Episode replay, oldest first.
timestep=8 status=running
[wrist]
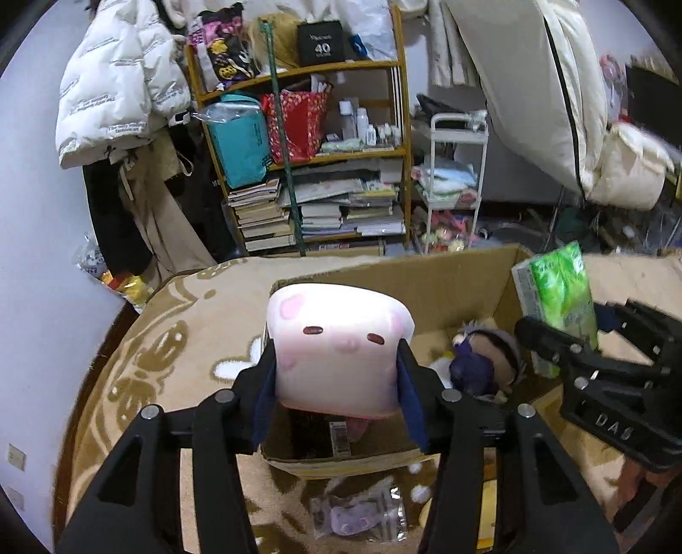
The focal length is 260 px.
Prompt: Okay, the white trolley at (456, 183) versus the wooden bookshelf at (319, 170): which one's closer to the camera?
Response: white trolley

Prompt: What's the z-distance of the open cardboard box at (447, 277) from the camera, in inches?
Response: 9

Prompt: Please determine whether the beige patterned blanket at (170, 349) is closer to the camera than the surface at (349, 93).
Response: Yep.

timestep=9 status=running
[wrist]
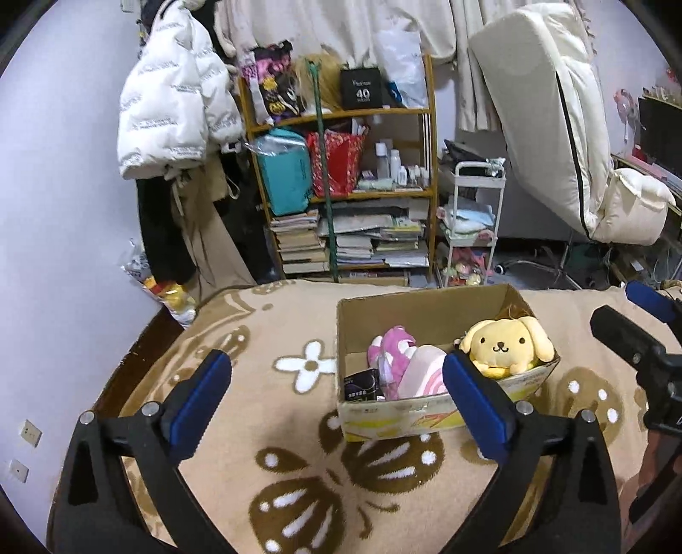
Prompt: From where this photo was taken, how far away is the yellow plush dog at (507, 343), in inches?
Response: 9

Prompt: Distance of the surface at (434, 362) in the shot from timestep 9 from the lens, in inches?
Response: 9

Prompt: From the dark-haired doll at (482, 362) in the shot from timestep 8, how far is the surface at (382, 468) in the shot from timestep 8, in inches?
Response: 4

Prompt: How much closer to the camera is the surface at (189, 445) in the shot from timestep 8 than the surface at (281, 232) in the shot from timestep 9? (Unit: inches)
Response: 39

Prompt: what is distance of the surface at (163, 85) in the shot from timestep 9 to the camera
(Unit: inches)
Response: 19

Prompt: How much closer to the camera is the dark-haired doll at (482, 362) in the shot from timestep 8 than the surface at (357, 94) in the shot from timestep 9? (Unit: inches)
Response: 23

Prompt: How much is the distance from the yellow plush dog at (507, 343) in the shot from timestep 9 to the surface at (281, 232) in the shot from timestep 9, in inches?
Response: 38

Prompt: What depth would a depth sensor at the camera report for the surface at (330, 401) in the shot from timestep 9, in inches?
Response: 13

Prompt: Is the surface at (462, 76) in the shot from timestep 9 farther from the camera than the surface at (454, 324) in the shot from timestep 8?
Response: Yep.

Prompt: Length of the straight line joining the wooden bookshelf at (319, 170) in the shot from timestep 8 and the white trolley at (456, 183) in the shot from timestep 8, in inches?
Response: 19

